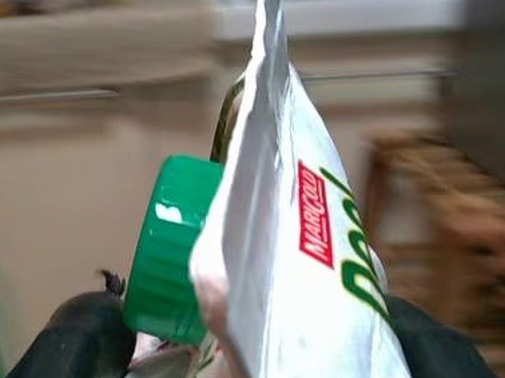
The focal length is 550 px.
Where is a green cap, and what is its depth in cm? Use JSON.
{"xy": [159, 309], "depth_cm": 8.2}
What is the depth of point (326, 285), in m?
0.065
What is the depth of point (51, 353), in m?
0.072
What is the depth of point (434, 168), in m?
0.638
